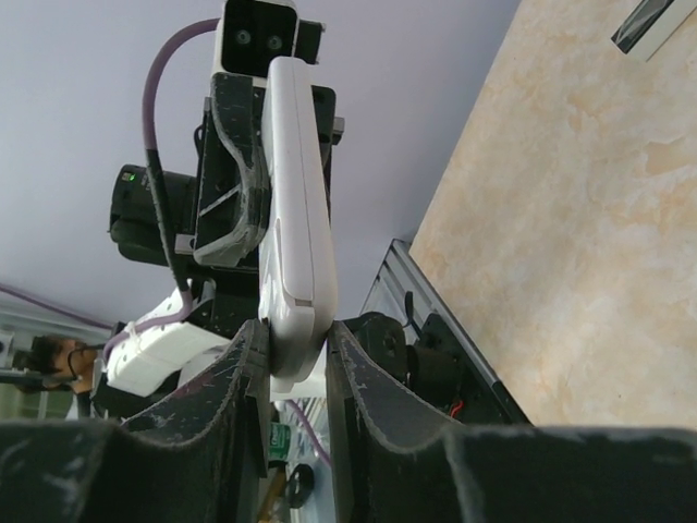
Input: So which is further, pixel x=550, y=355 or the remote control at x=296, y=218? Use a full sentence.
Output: Seen from the camera, of pixel x=550, y=355 and the remote control at x=296, y=218 the further one is pixel x=550, y=355.
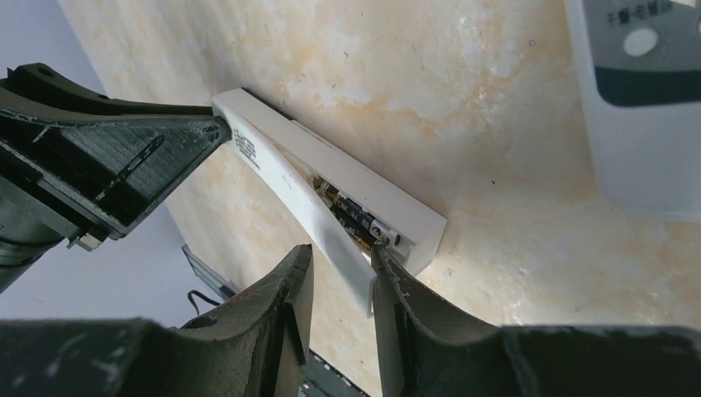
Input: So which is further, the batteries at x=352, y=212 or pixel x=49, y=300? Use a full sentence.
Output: Seen from the camera, of the batteries at x=352, y=212 and pixel x=49, y=300 the further one is pixel x=49, y=300.
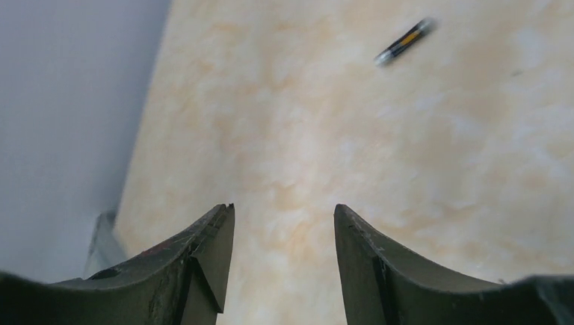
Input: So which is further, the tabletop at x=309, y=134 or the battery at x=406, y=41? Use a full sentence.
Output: Seen from the camera, of the tabletop at x=309, y=134 and the battery at x=406, y=41 the further one is the tabletop.
